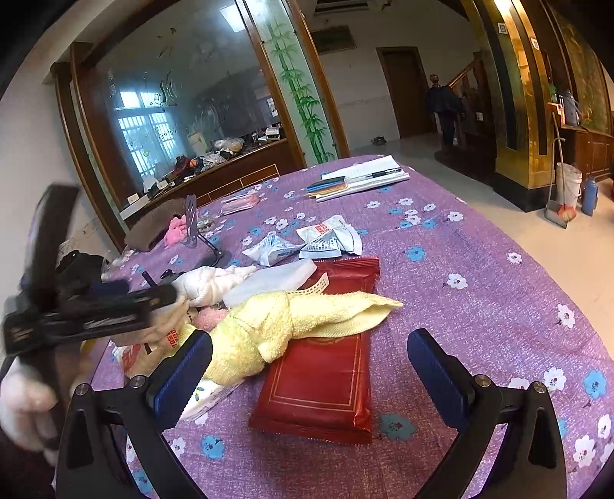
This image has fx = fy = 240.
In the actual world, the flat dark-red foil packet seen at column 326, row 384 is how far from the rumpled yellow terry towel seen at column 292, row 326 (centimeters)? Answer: 4.6 cm.
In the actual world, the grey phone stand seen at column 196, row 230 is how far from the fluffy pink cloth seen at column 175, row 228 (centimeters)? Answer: 29.9 cm.
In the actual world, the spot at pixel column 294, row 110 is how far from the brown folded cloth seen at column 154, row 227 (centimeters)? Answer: 96.5 cm.
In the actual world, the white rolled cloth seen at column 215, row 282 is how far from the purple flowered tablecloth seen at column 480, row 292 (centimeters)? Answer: 25.7 cm.
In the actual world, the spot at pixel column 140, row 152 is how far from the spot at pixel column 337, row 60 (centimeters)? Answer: 365.3 cm.
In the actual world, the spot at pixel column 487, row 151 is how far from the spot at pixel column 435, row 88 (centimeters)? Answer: 100.5 cm.
